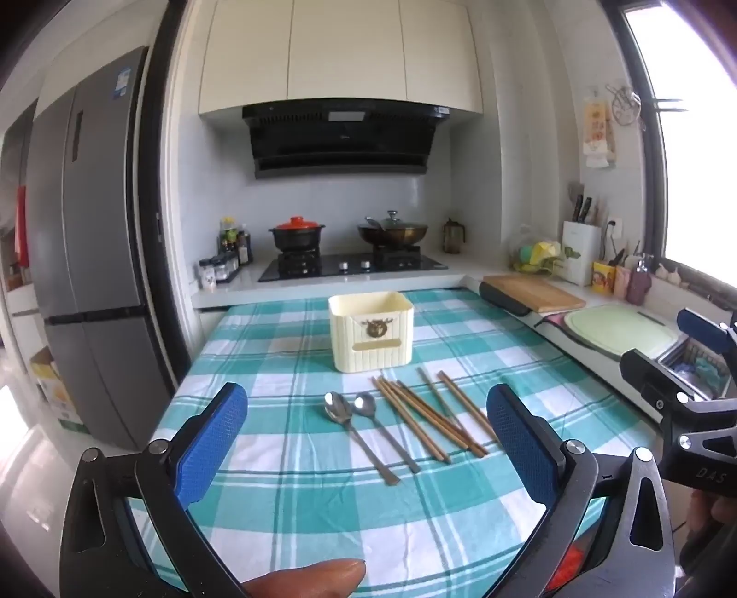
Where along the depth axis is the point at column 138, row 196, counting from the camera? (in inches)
25.7 inches

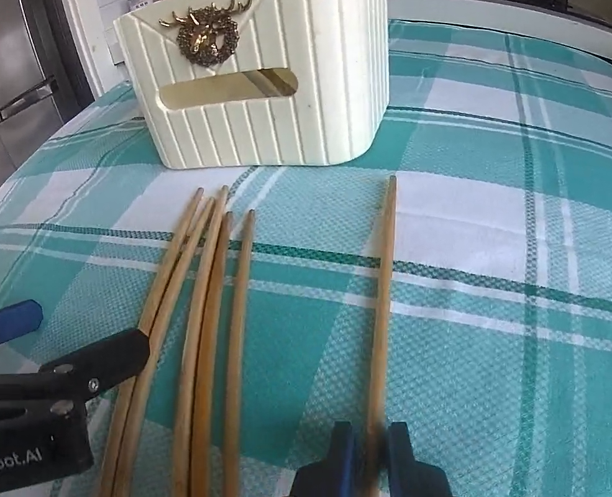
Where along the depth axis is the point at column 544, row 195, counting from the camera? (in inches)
7.4 inches

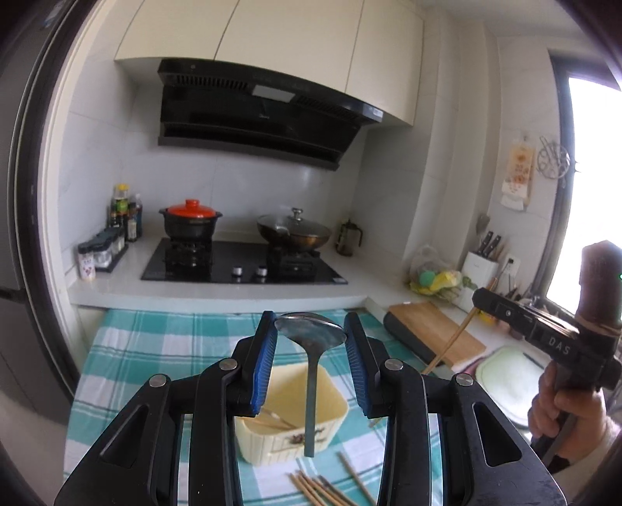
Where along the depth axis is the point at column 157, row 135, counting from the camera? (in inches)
32.8 inches

